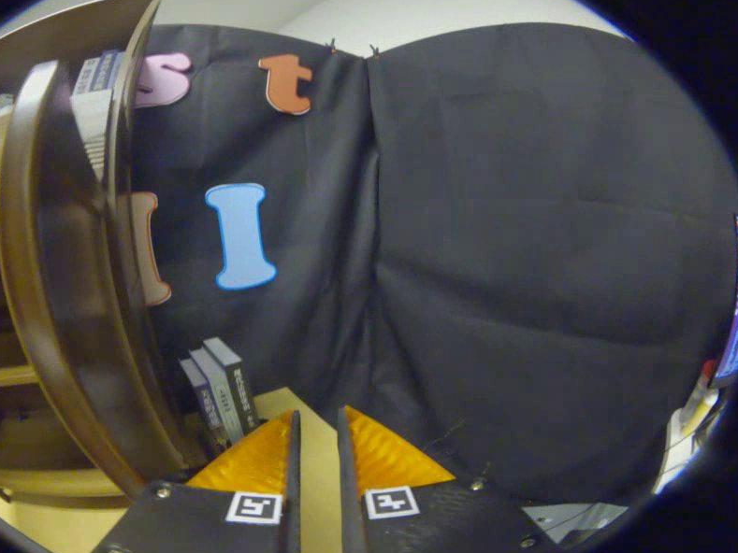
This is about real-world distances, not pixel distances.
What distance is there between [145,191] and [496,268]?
2.778ft

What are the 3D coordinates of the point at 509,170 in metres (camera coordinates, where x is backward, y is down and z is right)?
(-0.626, -0.285, 0.349)

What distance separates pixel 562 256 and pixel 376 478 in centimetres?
65.9

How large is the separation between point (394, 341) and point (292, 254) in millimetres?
449

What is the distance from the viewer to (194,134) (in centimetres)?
58.8

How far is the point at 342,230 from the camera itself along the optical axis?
0.883m

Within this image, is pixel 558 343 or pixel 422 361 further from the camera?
pixel 422 361

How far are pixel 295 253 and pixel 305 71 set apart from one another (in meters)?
0.733

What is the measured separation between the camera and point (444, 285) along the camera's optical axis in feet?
2.565

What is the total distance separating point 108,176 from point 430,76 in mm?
912

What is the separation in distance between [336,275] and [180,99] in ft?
2.425

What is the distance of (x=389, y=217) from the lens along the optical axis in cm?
90.0

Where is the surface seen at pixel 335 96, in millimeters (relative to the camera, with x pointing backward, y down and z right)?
(-859, -706, -80)

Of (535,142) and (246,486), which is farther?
(535,142)

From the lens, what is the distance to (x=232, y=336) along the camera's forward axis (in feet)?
2.328

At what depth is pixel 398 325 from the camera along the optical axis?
35.35 inches

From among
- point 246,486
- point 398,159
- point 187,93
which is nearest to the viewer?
point 246,486

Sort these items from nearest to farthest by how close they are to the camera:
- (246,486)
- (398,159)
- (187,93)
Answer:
(246,486)
(187,93)
(398,159)

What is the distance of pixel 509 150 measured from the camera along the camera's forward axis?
61.5 cm

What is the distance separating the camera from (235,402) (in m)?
0.444

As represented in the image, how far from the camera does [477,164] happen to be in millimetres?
681

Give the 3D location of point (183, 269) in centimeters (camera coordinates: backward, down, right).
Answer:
(-60.4, -2.3, -42.8)
